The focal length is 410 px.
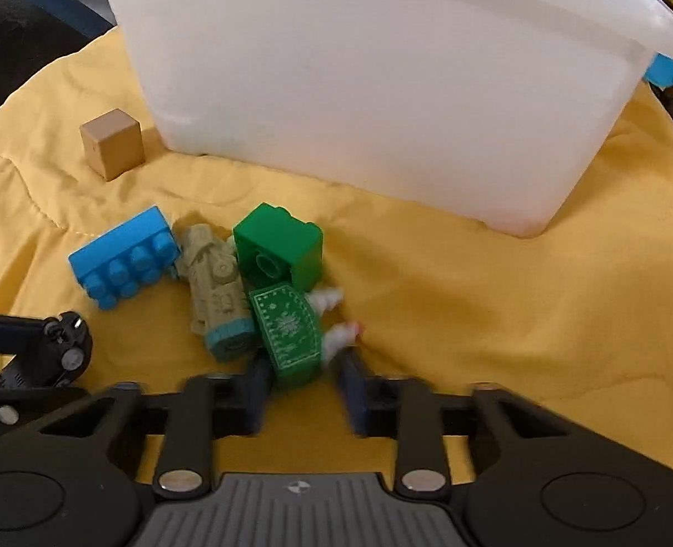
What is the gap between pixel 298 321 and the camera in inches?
5.38

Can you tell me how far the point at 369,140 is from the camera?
0.599 ft

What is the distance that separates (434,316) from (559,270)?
7.3 cm

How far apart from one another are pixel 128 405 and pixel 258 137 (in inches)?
6.25

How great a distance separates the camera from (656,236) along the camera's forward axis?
0.184 metres

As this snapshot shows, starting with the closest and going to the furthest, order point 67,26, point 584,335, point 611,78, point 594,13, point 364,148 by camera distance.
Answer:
point 594,13
point 611,78
point 584,335
point 364,148
point 67,26

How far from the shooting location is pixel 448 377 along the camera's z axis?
0.159m

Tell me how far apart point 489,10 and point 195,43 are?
0.124 metres

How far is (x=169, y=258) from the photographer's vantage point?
0.177 metres

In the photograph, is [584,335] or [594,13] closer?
[594,13]

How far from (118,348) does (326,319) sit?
9.2cm

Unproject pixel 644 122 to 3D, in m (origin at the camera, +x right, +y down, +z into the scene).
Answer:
(0.231, -0.108, 0.229)

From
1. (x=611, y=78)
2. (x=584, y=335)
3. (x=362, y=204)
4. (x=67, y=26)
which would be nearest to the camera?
(x=611, y=78)

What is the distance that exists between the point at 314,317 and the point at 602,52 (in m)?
0.139

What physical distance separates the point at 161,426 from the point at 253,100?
0.152m

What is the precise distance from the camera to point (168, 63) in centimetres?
17.1

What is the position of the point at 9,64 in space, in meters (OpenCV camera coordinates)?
(-0.554, -0.358, 0.473)

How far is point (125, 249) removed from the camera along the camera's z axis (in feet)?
0.536

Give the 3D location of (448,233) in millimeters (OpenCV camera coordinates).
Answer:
(56, -20, 201)

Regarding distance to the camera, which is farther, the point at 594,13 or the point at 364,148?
the point at 364,148

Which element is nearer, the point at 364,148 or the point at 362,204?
the point at 364,148

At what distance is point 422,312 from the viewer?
0.175 m

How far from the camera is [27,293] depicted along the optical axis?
0.172m
